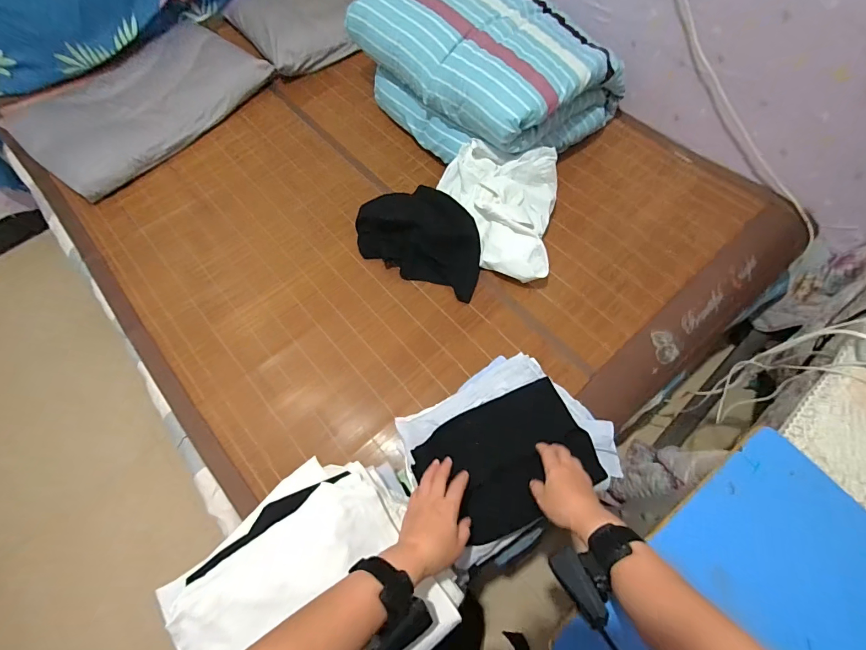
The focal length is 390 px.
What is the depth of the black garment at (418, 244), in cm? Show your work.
Endpoints: (356, 217), (480, 267)
Real span ≈ 35.4 cm
Span in pixels = √((480 − 356)² + (267 − 217)²) = 134 px
Depth = focal length × real span / span in pixels = 390 × 35.4 / 134 = 103.0 cm
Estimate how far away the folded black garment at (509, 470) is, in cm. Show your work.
Endpoints: (416, 480), (559, 394)
Real span ≈ 26.1 cm
Span in pixels = √((559 − 416)² + (480 − 394)²) = 167 px
Depth = focal length × real span / span in pixels = 390 × 26.1 / 167 = 61.0 cm
